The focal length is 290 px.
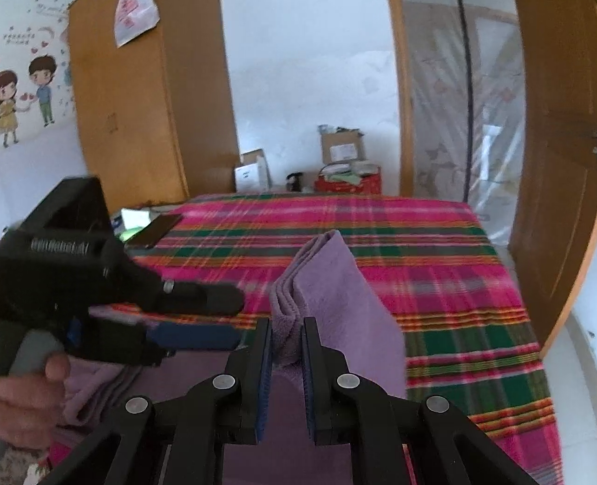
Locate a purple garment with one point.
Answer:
(337, 304)

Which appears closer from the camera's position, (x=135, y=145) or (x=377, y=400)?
(x=377, y=400)

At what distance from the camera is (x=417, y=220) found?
1.842 feet

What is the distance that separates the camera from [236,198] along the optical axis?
0.774 meters

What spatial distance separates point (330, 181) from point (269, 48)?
87.3cm

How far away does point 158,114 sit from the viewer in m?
1.126

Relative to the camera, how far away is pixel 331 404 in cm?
7.3

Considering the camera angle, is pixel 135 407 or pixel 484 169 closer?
pixel 135 407

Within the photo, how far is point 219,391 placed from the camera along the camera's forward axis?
72 mm

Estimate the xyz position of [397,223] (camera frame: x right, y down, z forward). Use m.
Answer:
(0.201, -0.039, 0.557)

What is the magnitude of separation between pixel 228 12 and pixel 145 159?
1.044m

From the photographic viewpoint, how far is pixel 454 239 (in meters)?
0.481

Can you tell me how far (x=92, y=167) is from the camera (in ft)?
4.657

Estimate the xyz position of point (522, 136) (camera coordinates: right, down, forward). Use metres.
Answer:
(1.521, -0.724, 1.406)

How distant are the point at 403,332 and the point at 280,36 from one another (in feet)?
5.364

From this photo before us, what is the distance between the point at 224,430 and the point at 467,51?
2023 mm

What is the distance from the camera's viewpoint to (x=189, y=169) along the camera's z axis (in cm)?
130.4

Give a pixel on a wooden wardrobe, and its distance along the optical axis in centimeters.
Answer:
[147, 85], 106.3 centimeters

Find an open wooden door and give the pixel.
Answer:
(565, 141)

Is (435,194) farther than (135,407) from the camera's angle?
Yes

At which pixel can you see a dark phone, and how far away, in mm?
(159, 229), 616 mm
